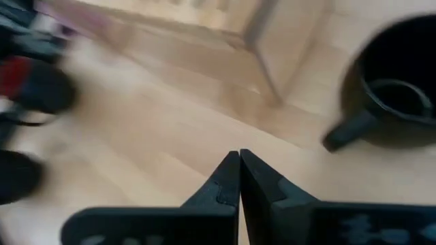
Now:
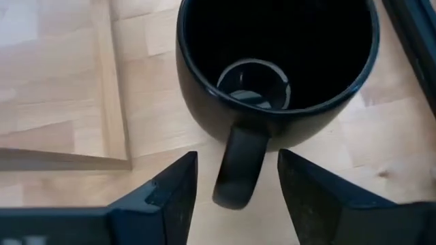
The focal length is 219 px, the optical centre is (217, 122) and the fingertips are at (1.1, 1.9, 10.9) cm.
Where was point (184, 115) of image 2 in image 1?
[329, 94]
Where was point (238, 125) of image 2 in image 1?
[366, 106]
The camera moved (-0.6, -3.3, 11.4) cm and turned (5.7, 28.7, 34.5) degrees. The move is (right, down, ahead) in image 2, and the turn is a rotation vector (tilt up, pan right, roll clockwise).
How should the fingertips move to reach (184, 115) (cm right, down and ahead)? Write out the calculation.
Match in image 1: (329, 94)
Lens distortion: small, but the shift is too small to rely on once the turn is undone
Depth by eye: about 19.0 cm
Right of the camera = (x - centre x) * depth / focal length = (184 - 217) * 19.0 / 219 = -2.9 cm
Down from the camera = (y - centre y) * depth / focal length = (115 - 122) * 19.0 / 219 = -0.6 cm
From the fingertips = (right, down, depth) - fingertips = (-2.9, -0.6, 19.0) - (1.1, 1.9, 10.9) = (-4.0, -2.5, 8.1) cm
Between the fingers? no
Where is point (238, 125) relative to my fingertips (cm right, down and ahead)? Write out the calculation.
Match in image 1: (366, 106)
Lens distortion: small
Without the rotation = (366, 106) rotated by (-5.7, -28.7, -34.5) degrees = (220, 89)
Parallax in y = 89 - 125 = -36 px
Pixels from centre = 89 - 122 = -33 px
Depth = (focal length * move down - pixels from centre * move ahead) / parallax = (219 * (-3.3) - (-33) * 11.4) / (-36) = (-722.7 - (-376.2)) / (-36) = -346.5 / (-36) = 9.6 cm
Right of the camera = (x - centre x) * depth / focal length = (238 - 217) * 9.6 / 219 = 0.9 cm
Down from the camera = (y - centre y) * depth / focal length = (125 - 122) * 9.6 / 219 = 0.1 cm
From the fingertips = (right, down, depth) - fingertips = (0.9, 0.1, 9.6) - (1.1, 1.9, 10.9) = (-0.2, -1.8, -1.3) cm
Between the fingers? no
